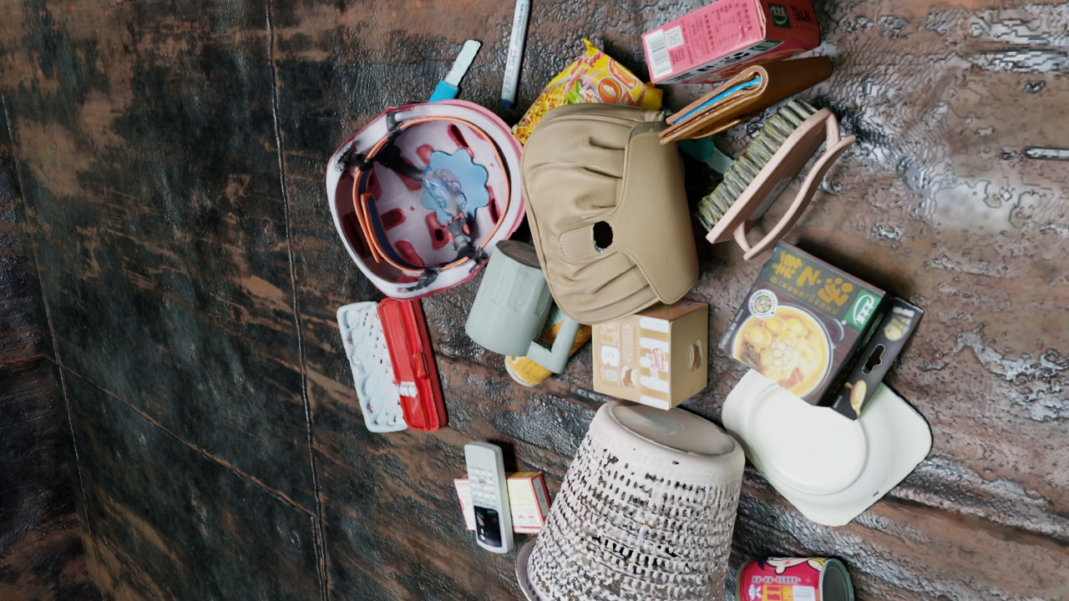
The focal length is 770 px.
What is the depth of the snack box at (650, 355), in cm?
79.0
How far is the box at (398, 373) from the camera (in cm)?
112.1
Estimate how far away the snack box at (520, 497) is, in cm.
104.1
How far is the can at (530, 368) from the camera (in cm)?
88.6
